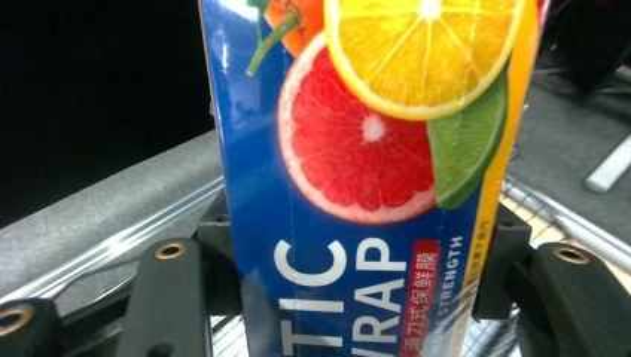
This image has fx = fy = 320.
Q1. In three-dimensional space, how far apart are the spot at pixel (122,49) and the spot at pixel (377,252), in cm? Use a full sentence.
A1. The estimated distance from the spot at pixel (377,252) to the spot at pixel (122,49) is 88.0 centimeters.

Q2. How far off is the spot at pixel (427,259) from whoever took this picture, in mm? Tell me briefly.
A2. The depth of the spot at pixel (427,259) is 61 millimeters.

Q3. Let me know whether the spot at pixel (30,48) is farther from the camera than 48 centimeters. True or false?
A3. True

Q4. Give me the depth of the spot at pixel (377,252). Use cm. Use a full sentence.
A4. The spot at pixel (377,252) has a depth from the camera of 6.1 centimeters.

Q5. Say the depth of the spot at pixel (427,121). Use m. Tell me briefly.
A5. The spot at pixel (427,121) sits 0.050 meters from the camera.

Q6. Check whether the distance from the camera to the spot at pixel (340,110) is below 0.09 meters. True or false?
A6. True

